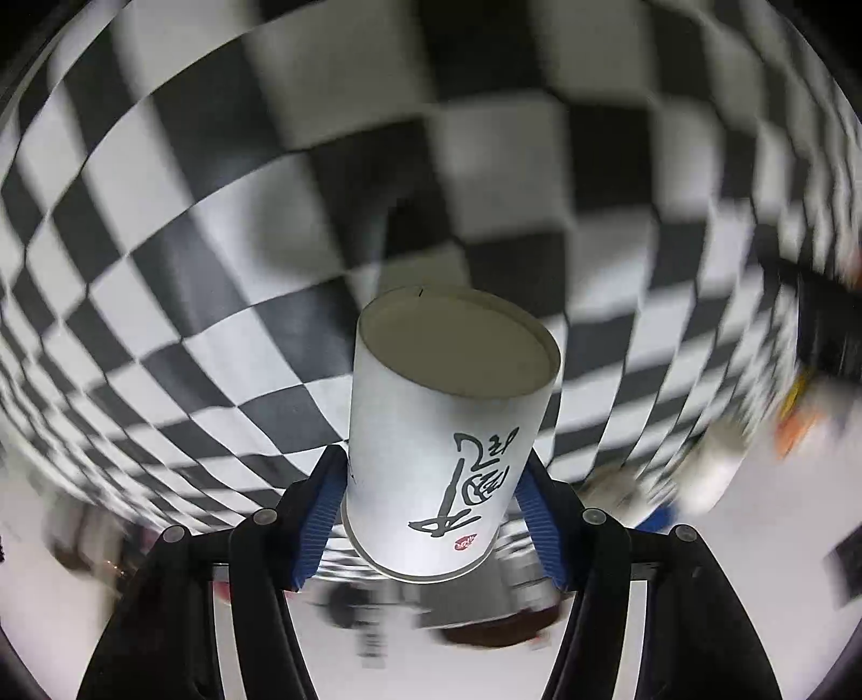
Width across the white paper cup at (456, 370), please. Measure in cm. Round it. About 5 centimeters
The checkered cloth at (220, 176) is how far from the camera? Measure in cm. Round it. About 6 centimeters
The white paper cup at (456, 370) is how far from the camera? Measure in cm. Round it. About 8 centimeters
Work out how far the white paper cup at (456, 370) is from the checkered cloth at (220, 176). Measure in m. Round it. About 0.08 meters
